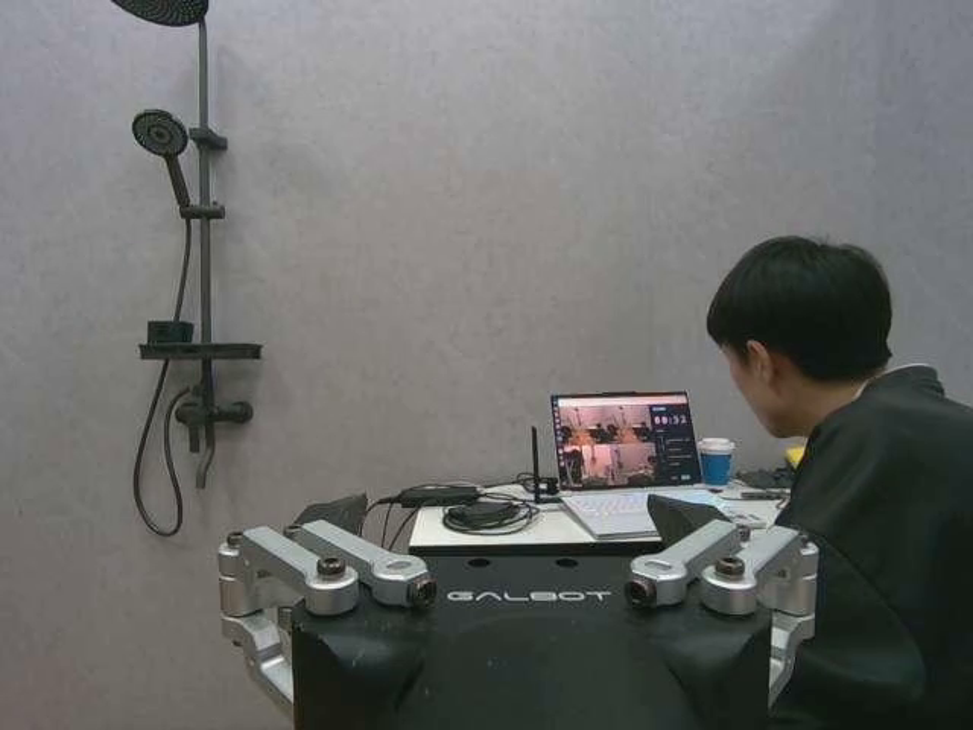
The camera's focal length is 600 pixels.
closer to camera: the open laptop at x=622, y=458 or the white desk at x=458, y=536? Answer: The white desk.
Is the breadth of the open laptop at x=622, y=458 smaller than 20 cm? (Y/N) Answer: N
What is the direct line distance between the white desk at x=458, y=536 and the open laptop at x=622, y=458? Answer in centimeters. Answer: Around 45.2 cm, point to point.
